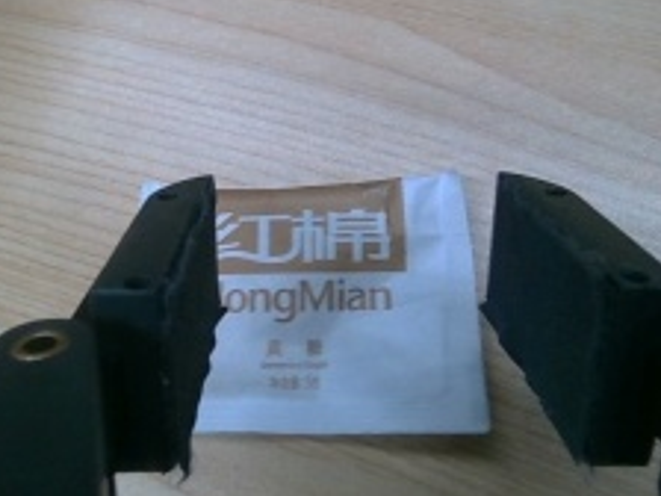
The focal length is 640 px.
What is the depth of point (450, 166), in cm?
13.8
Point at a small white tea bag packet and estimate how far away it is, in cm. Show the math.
Pixel: (346, 352)
Edges: (342, 184), (342, 432)
Size in the image = 432 - 184 = 248 px
Actual size ≈ 5.0 cm
Depth = focal length · actual size / size in the image = 640 · 5.0 / 248 = 12.9 cm
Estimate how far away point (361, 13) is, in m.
0.158
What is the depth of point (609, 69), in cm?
14.1
